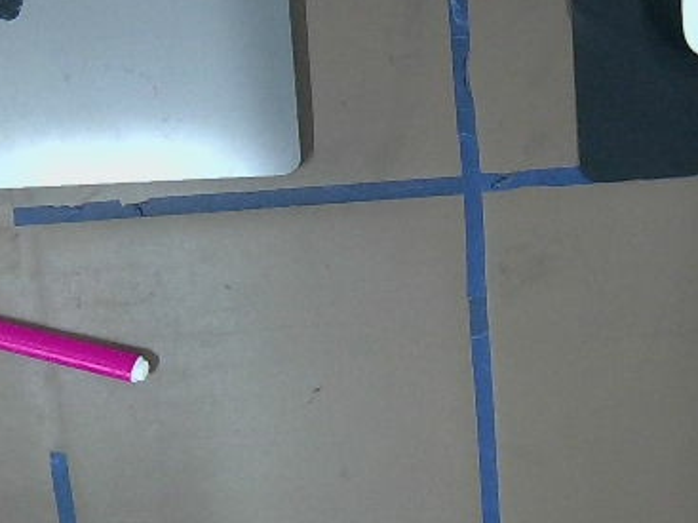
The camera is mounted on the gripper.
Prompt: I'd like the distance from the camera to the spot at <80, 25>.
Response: 47.2 cm

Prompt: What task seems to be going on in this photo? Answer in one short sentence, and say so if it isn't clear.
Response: It isn't clear, as no object is visibly being handled on the tabletop.

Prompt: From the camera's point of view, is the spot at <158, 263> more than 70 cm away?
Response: no

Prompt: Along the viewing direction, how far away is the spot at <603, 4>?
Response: 44.7 cm

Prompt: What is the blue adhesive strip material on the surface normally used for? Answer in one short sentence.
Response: It is normally used for masking or marking off areas.

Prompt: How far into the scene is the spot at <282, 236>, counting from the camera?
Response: 48.8 cm

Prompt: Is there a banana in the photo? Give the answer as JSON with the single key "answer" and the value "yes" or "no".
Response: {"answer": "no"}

